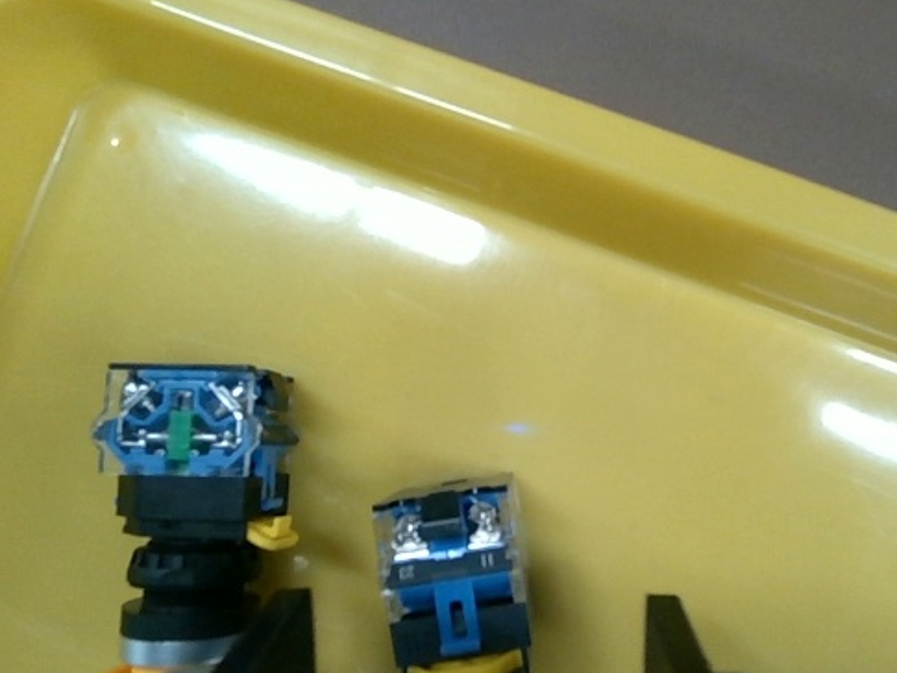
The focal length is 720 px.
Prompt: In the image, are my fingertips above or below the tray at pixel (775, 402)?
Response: below

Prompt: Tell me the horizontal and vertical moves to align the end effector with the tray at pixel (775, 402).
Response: 7.4 centimetres right; 4.7 centimetres up

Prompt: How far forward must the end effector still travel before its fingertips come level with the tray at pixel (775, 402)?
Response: 2.5 centimetres

